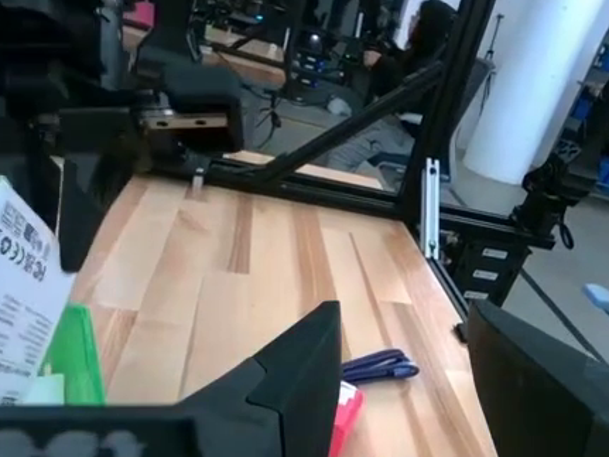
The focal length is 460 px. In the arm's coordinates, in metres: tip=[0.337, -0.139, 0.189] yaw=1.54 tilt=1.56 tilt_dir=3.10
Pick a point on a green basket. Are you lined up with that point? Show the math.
Green basket: pixel (71, 358)
Going straight down, the gripper lands: below the picture
Offset right in the picture ≈ -0.147 m
Offset up in the picture ≈ 0.131 m
Picture right, in the arm's axes = (cos(yaw), sin(yaw)) = (cos(1.54), sin(1.54)) = (0.031, 1.000)
Picture up, in the arm's axes = (-sin(yaw), cos(yaw)) = (-1.000, 0.031)
Move = offset right × picture right + offset up × picture up = -0.147 × (0.031, 1.000) + 0.131 × (-1.000, 0.031) = (-0.136, -0.143) m
New position = tip + move = (0.337, -0.139) + (-0.136, -0.143) = (0.201, -0.282) m
Distance to move = √((-0.136)² + (-0.143)²) = 0.197 m
Lined up (within 0.02 m)? 0.197 ≥ 0.02, so no
